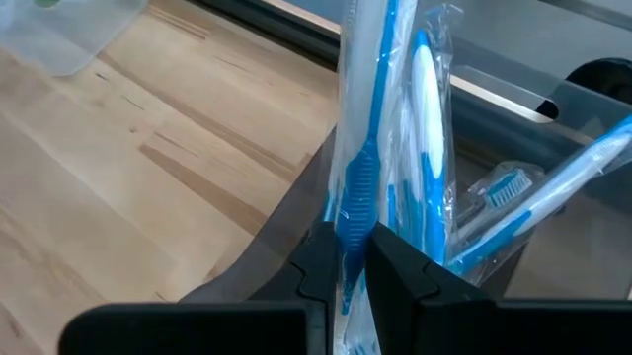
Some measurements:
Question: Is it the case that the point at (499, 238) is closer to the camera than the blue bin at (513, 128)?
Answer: yes

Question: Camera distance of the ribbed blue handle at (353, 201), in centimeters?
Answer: 9.2 cm

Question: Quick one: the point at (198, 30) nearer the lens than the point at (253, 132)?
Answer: no

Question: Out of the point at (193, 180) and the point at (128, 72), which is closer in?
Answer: the point at (193, 180)

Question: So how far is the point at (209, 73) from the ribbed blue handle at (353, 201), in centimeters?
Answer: 22.9 cm

